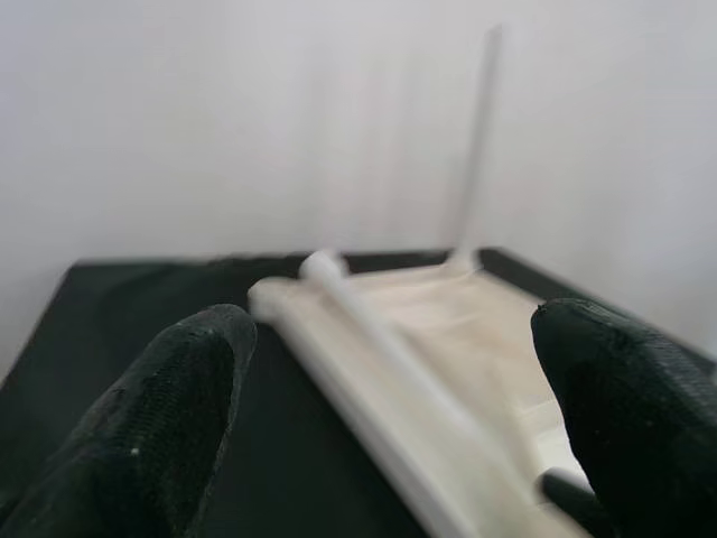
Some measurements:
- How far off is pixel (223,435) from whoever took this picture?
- 8.6 centimeters
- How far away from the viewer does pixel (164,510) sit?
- 6.3 centimeters
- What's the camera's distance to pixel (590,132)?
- 81.9 centimeters
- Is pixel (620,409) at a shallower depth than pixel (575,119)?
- yes
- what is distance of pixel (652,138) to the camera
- 84.9 centimeters
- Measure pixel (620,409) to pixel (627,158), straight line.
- 93.2 centimeters
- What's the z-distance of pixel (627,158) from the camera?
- 84.8 centimeters
